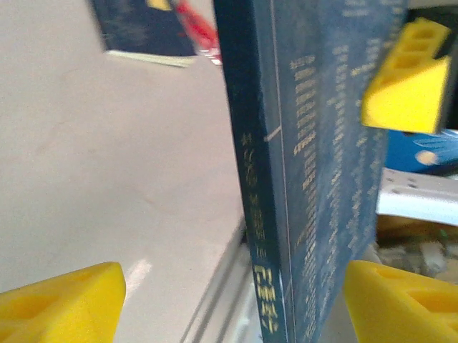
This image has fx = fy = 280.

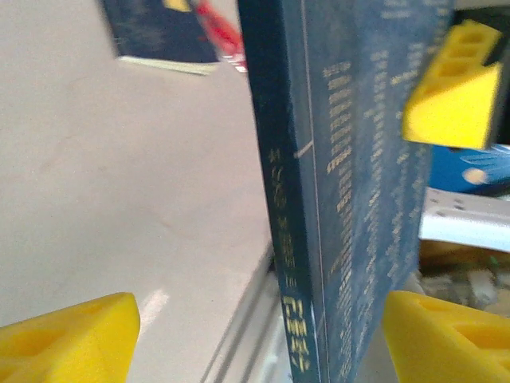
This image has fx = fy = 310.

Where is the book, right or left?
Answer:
left
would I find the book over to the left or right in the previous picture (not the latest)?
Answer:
left
